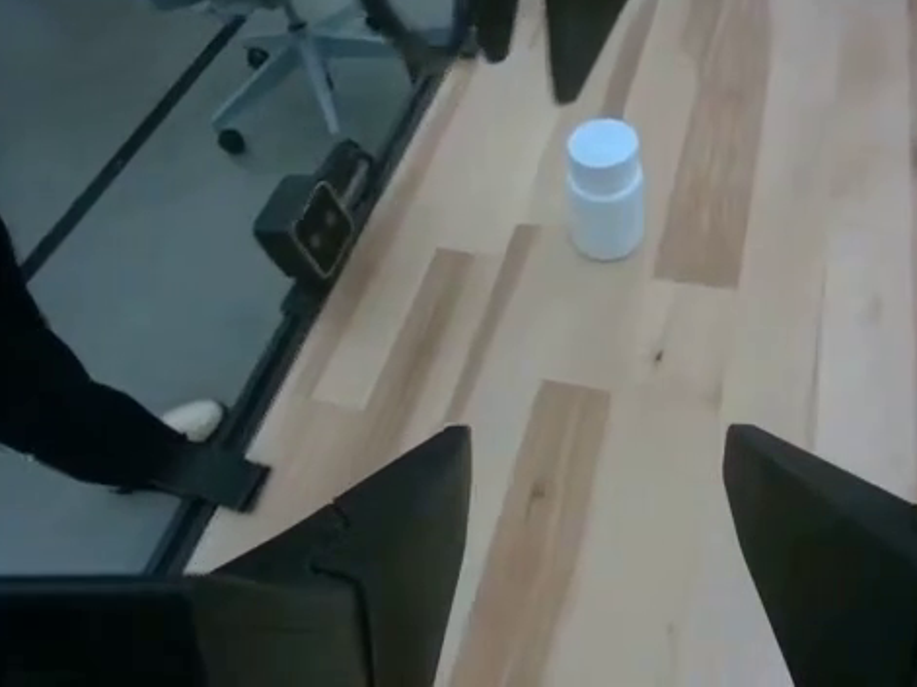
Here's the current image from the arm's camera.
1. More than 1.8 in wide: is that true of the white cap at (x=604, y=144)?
No.
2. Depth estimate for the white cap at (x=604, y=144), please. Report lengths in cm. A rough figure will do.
31 cm.
